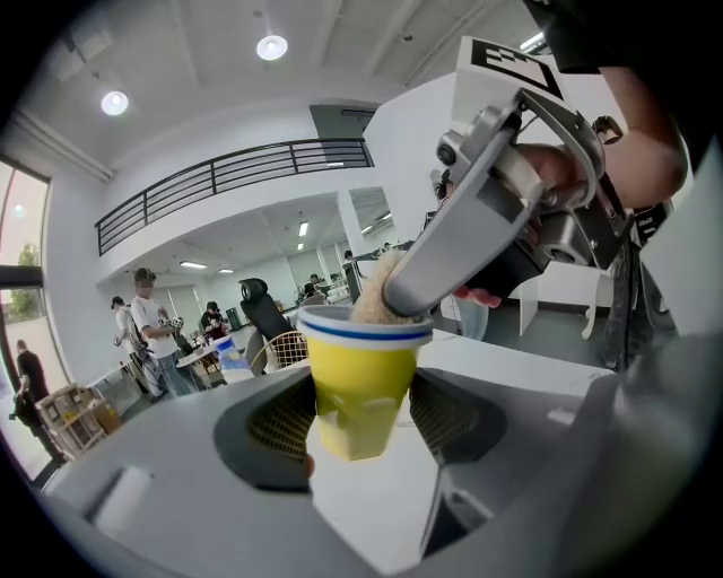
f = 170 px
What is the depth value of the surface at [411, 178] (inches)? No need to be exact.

92

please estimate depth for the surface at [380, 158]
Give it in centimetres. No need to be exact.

286

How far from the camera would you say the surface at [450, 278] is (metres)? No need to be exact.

0.07

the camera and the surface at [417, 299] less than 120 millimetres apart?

Yes.

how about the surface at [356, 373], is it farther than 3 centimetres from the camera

Yes.

